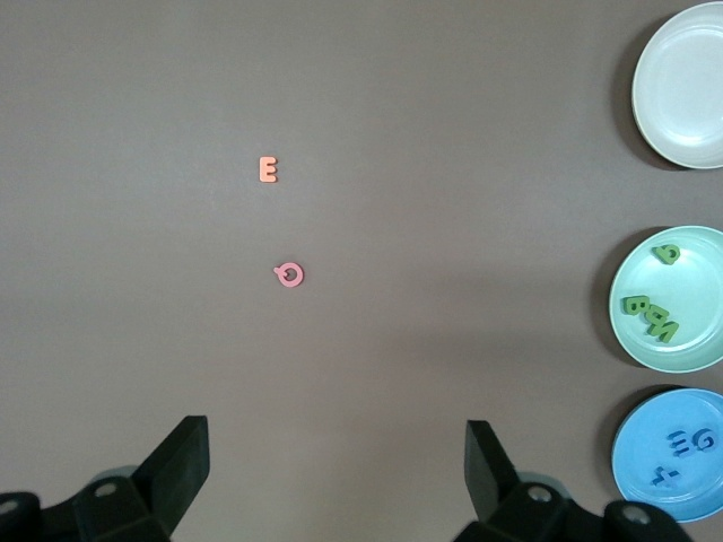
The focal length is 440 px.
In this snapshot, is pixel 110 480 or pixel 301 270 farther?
pixel 301 270

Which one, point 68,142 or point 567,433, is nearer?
point 68,142

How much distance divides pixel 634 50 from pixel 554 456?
55.8 cm

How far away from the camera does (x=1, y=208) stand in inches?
22.58

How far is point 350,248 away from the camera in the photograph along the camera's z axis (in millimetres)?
585

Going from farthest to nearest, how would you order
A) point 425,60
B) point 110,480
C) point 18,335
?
point 18,335
point 425,60
point 110,480

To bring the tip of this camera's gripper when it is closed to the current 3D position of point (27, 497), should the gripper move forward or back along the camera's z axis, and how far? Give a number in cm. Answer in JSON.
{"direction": "back", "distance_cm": 6.3}

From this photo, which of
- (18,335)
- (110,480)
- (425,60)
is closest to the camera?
(110,480)

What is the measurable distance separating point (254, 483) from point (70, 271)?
38.9 centimetres

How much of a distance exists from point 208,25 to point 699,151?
0.651 metres

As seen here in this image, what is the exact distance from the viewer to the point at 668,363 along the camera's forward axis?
1.937 ft

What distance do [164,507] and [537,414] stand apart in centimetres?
59.5

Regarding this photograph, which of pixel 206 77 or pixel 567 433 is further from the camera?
pixel 567 433

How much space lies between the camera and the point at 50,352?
59.9 centimetres

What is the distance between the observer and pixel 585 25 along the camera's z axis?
0.550 metres

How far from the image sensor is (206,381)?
0.606 meters

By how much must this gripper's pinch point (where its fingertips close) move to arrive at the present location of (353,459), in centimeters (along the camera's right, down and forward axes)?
(-0.7, 19.9, 45.8)

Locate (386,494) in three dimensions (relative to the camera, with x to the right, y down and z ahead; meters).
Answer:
(0.032, 0.315, 0.629)

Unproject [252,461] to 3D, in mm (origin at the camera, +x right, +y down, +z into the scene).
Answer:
(-161, 265, 622)

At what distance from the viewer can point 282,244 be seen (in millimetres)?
583

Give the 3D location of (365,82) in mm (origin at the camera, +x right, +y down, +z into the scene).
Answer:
(0, -247, 557)

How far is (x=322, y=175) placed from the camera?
0.572 meters

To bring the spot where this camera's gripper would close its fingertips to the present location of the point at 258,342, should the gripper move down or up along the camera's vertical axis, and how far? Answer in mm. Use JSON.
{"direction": "down", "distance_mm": 29}

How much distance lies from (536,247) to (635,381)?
241 mm

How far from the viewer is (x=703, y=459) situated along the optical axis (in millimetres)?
623

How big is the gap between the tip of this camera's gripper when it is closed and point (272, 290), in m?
0.444

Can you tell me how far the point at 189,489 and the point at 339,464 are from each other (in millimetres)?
530
